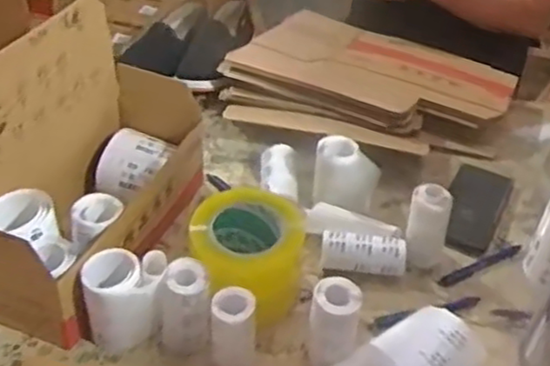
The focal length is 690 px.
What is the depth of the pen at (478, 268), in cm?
84.6
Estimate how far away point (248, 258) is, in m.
0.715
